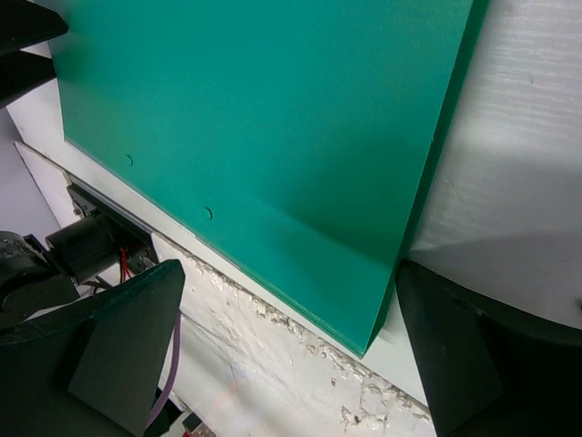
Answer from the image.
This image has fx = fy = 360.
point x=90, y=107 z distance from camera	0.271 m
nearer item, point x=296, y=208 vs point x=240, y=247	point x=296, y=208
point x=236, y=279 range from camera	0.268 m
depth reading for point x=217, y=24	0.148 m
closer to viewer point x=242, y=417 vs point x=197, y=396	point x=242, y=417
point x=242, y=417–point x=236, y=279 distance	0.282 m
